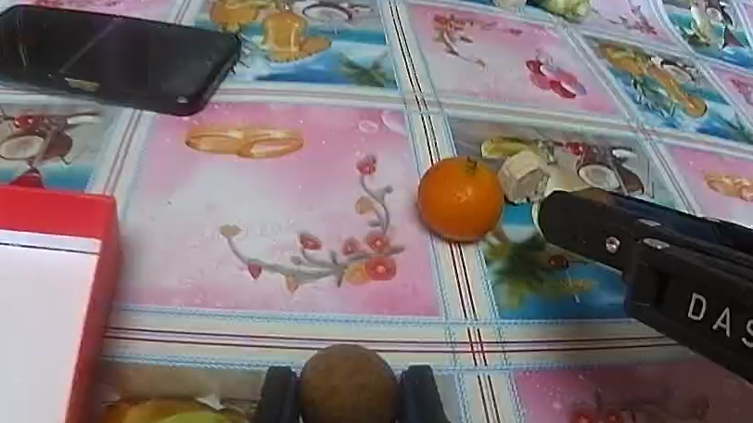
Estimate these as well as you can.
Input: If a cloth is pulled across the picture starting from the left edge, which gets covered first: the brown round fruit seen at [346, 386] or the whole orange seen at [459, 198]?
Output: The brown round fruit
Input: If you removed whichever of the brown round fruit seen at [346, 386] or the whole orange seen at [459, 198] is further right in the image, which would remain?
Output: The brown round fruit
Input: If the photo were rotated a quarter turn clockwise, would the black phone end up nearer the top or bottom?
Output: Top
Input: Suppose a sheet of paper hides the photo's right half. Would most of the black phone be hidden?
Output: No
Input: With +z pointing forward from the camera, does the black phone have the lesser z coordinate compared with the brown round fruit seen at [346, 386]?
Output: No
